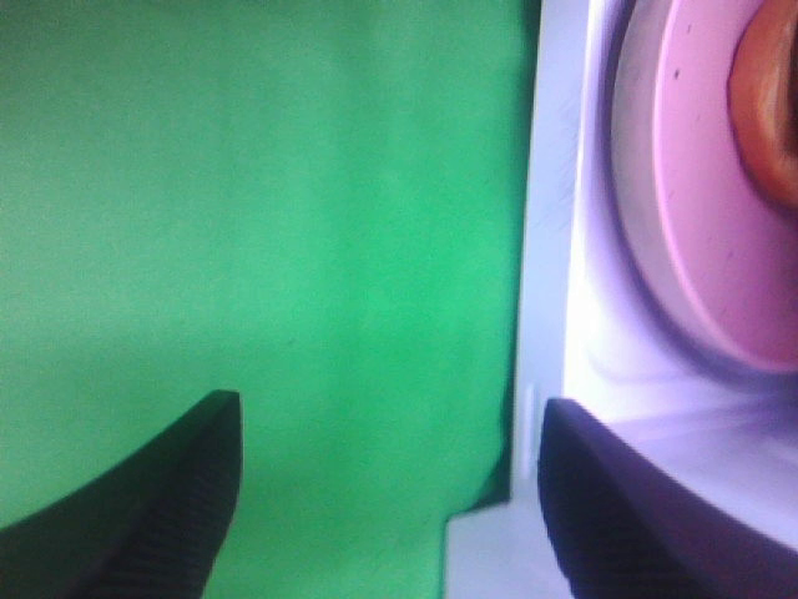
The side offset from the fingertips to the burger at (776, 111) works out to 157 mm right.
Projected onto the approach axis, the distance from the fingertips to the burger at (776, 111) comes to 161 mm.
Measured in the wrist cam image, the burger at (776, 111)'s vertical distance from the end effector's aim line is 44 mm up.
